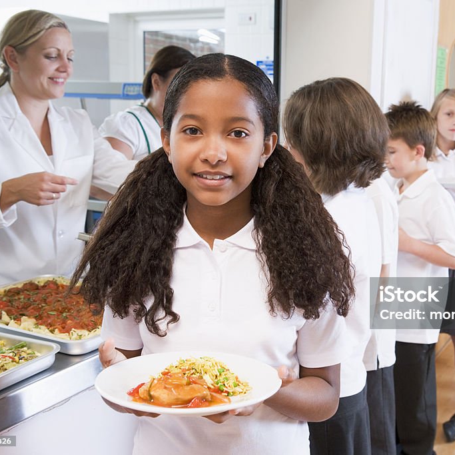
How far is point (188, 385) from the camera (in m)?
0.89
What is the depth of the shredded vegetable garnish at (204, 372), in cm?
91.1
